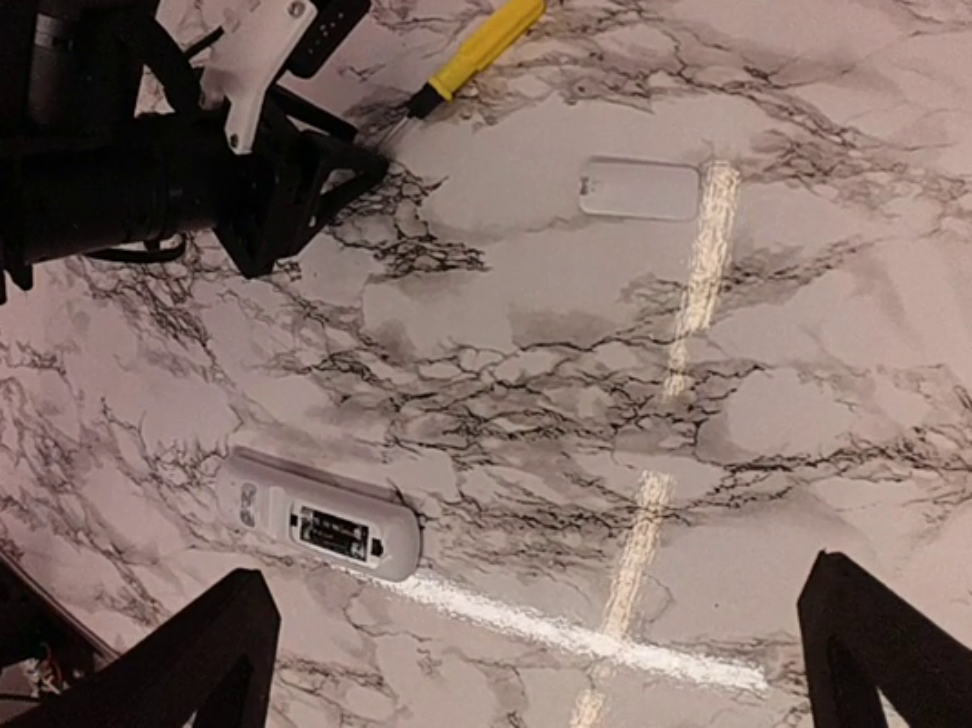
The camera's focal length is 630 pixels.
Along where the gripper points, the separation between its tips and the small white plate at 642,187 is 24 cm.
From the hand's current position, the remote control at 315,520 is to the left.
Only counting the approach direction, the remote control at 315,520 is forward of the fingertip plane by 17 cm.
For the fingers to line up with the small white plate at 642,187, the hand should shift 6 cm right.
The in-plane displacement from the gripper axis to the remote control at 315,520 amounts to 12 cm left and 18 cm down.
